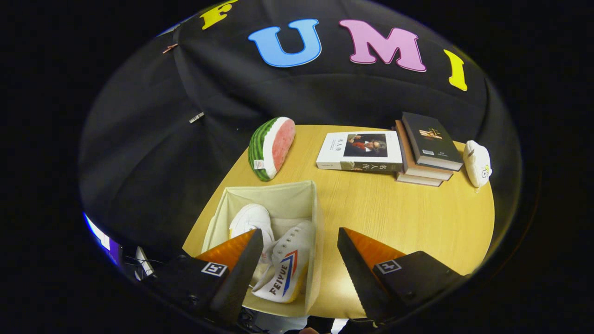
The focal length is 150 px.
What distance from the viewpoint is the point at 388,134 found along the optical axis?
461 millimetres

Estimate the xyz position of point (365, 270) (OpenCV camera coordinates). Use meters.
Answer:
(0.043, 0.075, 0.075)

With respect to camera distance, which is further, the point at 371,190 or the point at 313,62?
the point at 313,62

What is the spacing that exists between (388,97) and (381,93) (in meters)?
0.043

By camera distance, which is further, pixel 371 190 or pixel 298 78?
pixel 298 78

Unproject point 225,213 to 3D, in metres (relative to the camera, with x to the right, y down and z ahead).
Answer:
(-0.161, 0.099, 0.286)

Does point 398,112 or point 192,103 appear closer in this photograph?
point 398,112

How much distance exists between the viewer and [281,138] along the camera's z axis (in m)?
0.528

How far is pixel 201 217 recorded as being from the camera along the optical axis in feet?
1.553

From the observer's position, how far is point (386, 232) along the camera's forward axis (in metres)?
0.316

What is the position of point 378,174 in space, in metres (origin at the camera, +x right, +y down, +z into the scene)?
(0.249, 0.006, 0.444)

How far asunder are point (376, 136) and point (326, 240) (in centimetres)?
41.7

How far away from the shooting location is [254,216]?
11.27 inches

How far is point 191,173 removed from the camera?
0.782m

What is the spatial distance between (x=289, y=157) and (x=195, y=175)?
26.46 inches

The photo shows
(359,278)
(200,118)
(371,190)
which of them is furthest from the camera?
(200,118)

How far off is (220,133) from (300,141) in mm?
598

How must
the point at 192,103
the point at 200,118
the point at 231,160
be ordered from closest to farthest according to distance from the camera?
the point at 192,103
the point at 200,118
the point at 231,160

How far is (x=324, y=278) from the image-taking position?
0.274 metres

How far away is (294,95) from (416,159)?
2.043ft

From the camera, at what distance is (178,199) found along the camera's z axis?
69.2 centimetres

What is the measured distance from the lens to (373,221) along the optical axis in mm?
349

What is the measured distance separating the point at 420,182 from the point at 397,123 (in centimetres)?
28.4
